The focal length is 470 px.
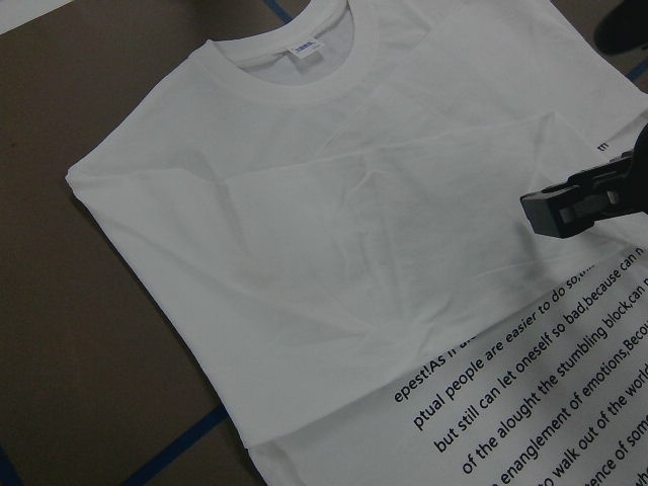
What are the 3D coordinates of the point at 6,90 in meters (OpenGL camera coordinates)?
(-0.281, 0.137, -0.414)

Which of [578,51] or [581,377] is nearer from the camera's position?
[581,377]

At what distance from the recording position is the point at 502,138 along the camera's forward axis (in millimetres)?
441

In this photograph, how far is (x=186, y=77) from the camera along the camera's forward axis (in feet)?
1.426

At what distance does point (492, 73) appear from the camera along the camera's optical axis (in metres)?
0.470

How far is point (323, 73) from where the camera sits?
45.2 cm

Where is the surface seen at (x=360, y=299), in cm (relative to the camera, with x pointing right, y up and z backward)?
(2.9, -4.2, -37.1)

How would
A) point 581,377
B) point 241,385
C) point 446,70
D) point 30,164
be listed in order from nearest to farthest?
point 241,385 < point 581,377 < point 30,164 < point 446,70

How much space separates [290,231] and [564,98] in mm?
307

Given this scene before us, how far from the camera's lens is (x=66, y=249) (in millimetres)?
367

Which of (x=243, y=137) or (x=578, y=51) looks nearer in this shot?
(x=243, y=137)

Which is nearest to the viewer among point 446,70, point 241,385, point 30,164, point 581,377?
point 241,385

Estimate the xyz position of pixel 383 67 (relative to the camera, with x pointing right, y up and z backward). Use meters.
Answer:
(0.057, 0.175, -0.461)

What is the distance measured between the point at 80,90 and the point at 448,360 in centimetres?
39.1

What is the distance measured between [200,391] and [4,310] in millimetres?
158

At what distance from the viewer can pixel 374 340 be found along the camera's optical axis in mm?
360

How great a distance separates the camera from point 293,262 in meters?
0.378

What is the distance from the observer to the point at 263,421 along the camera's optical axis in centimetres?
33.1

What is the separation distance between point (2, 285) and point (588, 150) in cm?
51.0

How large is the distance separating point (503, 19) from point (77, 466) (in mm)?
557

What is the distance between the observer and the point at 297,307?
1.197 feet

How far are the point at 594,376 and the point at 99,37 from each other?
52.4 cm

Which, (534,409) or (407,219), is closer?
(534,409)
